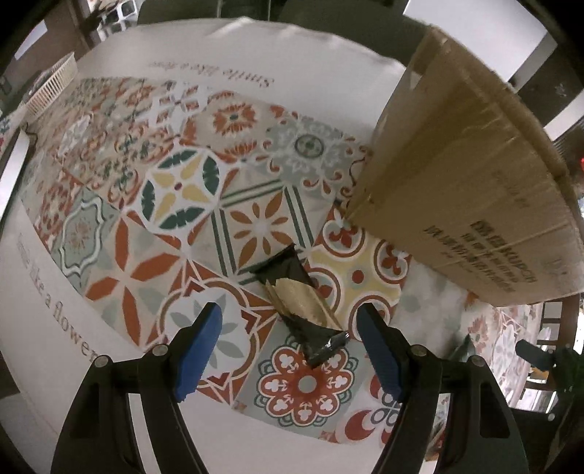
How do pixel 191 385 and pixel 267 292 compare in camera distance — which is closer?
pixel 191 385

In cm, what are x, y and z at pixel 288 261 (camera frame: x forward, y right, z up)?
(17.0, 0.0, -1.0)

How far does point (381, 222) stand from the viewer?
0.529ft

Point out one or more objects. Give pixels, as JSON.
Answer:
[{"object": "pale slatted basket", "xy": [51, 86]}]

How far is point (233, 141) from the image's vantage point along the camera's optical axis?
0.664 feet

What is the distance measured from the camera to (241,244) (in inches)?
7.01

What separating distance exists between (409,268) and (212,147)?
22.3 centimetres

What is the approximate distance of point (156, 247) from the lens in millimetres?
170

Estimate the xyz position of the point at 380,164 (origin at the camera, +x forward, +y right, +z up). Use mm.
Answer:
(128, 58, 53)

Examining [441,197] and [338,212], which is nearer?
[441,197]

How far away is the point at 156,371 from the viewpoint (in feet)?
0.200

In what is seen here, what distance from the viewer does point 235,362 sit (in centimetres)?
15.5

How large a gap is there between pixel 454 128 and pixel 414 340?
0.584 ft

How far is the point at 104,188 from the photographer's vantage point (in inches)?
7.01

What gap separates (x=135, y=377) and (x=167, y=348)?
0.064ft

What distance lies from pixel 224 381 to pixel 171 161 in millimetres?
208

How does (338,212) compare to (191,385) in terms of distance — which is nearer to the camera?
(191,385)

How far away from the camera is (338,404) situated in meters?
0.152
